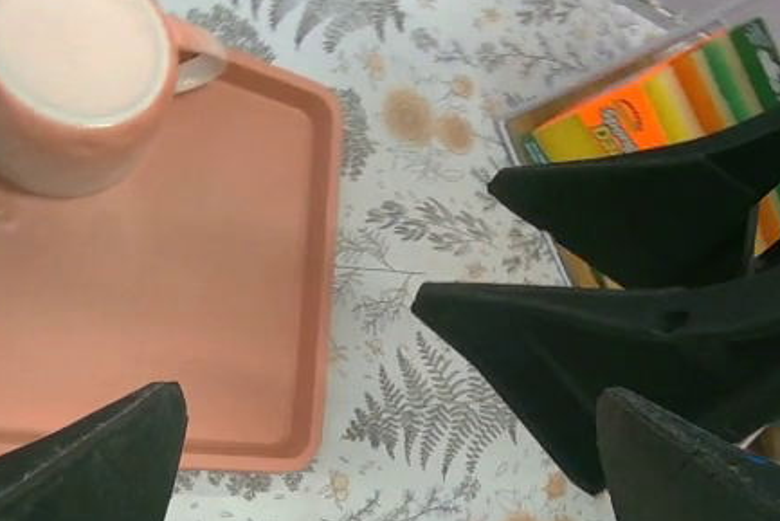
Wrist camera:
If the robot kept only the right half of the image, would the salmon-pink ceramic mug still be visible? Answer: No
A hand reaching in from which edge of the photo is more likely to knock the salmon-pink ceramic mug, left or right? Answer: Left
